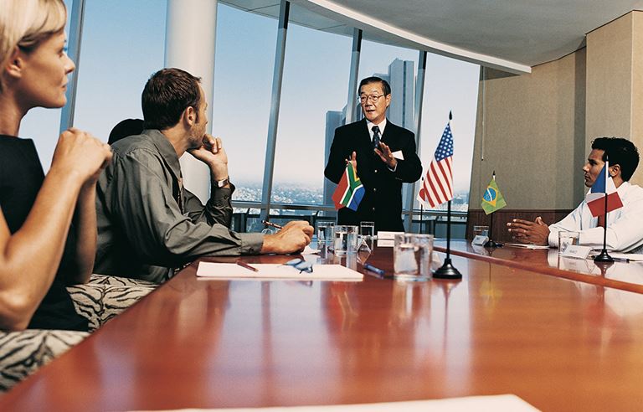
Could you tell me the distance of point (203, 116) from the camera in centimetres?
245

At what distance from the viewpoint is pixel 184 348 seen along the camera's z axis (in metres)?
0.70

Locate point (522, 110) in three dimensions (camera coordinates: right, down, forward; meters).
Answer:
(2.97, -1.41, 8.79)

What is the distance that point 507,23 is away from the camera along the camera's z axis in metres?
7.09

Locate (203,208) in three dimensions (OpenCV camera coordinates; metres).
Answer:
(-0.58, 0.01, 2.95)

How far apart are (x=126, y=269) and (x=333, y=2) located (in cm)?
522

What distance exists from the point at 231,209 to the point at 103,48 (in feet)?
12.2

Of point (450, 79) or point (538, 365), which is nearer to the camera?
point (538, 365)

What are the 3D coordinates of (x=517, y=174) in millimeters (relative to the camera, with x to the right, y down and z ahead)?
(2915, -466, 8844)

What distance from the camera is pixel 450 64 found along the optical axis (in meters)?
9.17

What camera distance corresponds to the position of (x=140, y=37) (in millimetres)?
5969

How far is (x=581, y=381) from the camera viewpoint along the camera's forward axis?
0.61 m

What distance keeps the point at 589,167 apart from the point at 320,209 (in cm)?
438

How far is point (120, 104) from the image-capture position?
19.2 ft

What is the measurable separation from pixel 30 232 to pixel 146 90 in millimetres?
1462

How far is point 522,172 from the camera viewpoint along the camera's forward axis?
28.8ft

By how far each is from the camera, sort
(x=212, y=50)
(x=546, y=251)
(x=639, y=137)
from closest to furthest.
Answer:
1. (x=546, y=251)
2. (x=212, y=50)
3. (x=639, y=137)

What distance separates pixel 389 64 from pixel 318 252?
6.72 metres

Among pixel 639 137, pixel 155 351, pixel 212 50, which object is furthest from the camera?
pixel 639 137

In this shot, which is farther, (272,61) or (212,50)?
(272,61)

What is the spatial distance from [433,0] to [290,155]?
8.42 ft

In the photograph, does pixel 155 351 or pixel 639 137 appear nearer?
pixel 155 351

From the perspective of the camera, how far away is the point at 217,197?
2.82 metres
